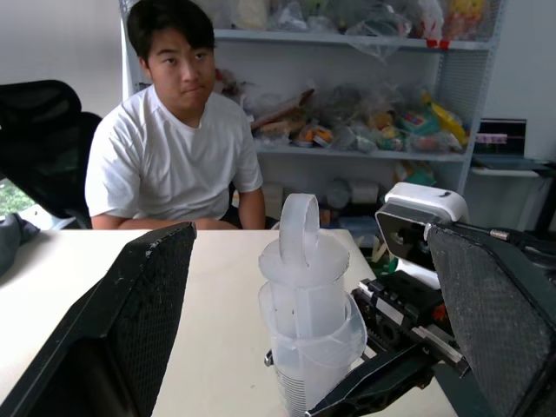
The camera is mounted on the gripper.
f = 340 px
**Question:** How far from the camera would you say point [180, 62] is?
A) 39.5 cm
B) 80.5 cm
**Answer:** B)

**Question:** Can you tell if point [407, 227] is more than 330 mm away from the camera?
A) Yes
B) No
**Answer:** B)

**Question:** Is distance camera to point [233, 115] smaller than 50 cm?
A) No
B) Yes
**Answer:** A)

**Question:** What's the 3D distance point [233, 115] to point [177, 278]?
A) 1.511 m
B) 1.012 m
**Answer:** B)

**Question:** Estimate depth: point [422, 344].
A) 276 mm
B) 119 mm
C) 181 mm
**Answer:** C)

